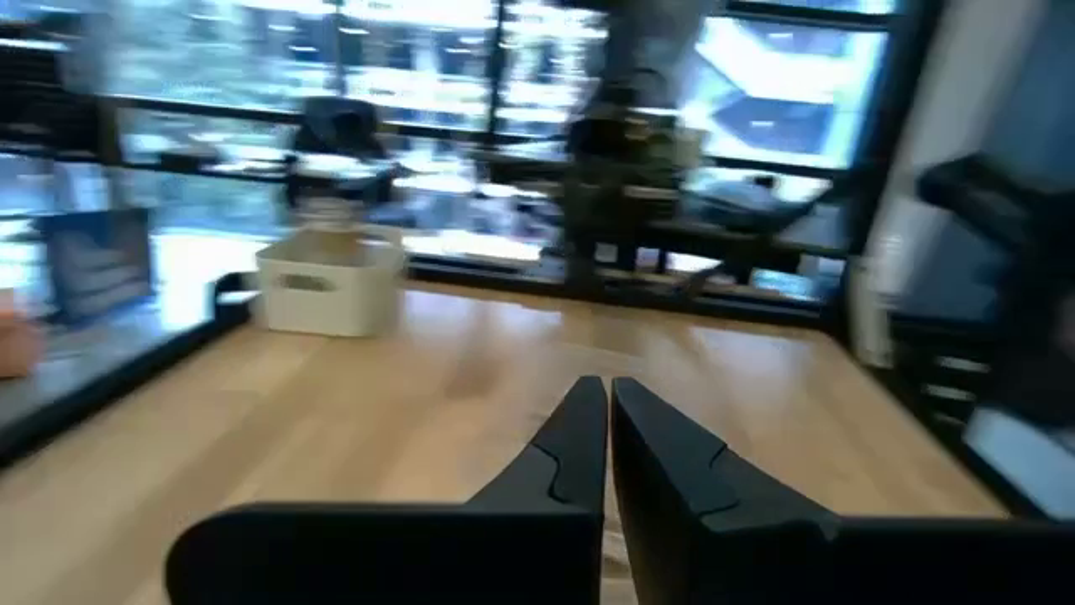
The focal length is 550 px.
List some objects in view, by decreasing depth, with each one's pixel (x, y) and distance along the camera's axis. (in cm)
- orange object: [20, 343]; 198.9 cm
- white storage bin: [309, 281]; 56.8 cm

